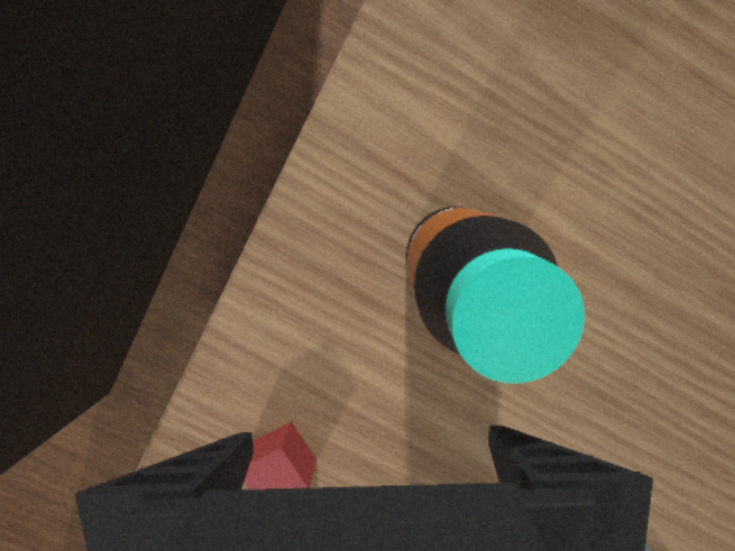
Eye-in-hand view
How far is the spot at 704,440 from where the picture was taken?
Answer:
around 22.2 cm
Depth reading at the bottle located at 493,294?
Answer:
around 10.5 cm
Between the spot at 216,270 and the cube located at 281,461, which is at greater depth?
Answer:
the spot at 216,270
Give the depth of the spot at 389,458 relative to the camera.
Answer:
around 23.1 cm
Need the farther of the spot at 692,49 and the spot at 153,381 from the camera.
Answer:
the spot at 153,381
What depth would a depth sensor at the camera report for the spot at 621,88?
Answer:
around 19.6 cm
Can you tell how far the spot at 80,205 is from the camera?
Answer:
around 59.9 cm
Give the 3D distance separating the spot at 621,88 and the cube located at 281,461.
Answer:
around 21.4 cm
